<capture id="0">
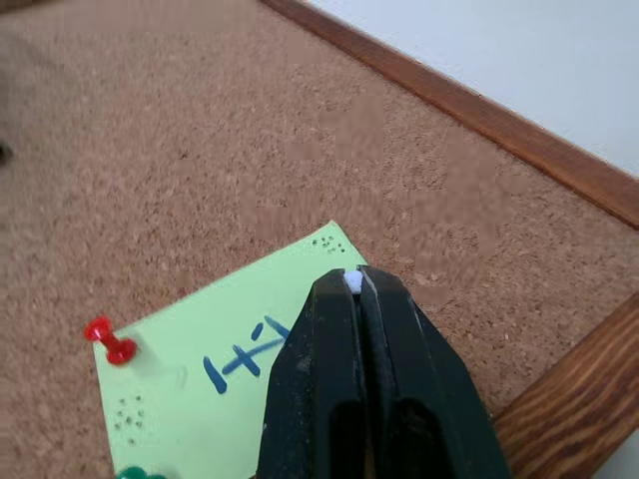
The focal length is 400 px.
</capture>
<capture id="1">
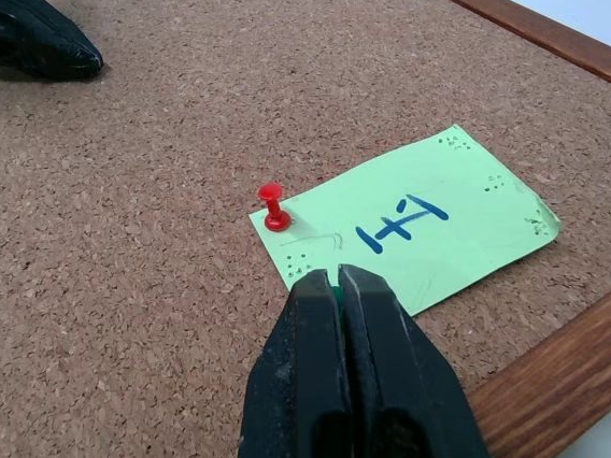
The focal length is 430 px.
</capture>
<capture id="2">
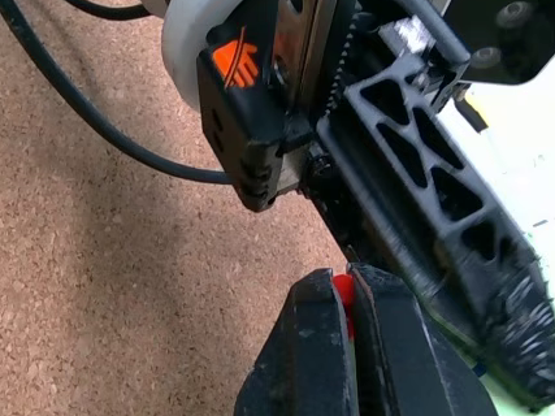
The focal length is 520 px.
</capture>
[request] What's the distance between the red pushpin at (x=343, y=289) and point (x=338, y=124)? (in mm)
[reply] I'd say 42 millimetres.
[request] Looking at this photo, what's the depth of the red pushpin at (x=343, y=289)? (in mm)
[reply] It's 84 millimetres away.
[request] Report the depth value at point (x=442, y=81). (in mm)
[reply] I'd estimate 116 millimetres.
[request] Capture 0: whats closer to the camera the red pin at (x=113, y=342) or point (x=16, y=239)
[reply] The red pin at (x=113, y=342) sits closer.
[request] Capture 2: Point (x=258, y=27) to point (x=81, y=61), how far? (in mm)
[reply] About 128 millimetres, straight-line.
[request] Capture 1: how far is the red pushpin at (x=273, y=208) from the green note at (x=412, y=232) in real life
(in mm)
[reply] roughly 40 millimetres
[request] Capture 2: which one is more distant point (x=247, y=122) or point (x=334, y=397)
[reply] The more distant is point (x=247, y=122).
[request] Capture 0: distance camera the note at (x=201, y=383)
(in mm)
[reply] Around 97 millimetres.
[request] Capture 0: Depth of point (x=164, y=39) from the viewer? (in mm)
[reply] The depth is 215 millimetres.
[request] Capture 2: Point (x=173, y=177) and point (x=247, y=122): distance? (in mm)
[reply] approx 120 millimetres
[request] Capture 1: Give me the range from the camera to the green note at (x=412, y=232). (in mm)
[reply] It's about 122 millimetres away.
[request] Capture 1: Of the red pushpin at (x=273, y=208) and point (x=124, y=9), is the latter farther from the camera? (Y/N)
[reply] Y
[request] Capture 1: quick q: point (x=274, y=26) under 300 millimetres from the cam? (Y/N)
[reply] Y
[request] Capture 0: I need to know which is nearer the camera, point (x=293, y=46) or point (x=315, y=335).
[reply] Point (x=315, y=335) is closer.
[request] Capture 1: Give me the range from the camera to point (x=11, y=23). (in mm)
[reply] It's 162 millimetres away.
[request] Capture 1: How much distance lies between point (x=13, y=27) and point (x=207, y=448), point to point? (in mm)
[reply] Estimated: 173 millimetres.
